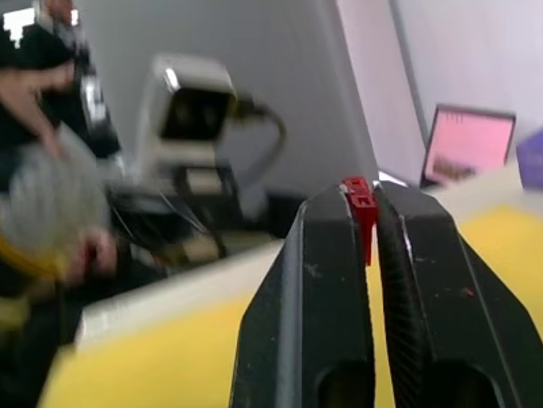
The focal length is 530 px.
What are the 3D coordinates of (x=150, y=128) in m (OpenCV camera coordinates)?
(-0.076, -0.048, 0.341)

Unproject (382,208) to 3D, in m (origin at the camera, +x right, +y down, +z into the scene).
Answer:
(0.018, 0.001, 0.088)

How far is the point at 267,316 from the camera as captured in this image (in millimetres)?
66

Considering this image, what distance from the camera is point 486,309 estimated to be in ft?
0.208

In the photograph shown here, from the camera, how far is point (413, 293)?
66 mm

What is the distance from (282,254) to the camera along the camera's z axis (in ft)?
0.252

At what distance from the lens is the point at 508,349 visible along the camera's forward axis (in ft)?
0.197

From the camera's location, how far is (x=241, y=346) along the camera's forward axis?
0.065 meters

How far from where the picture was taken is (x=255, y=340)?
6.4 cm

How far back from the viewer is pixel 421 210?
80 millimetres

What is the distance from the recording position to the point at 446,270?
0.068 meters

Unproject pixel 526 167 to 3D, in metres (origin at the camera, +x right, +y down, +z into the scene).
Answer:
(0.323, -0.045, 0.652)
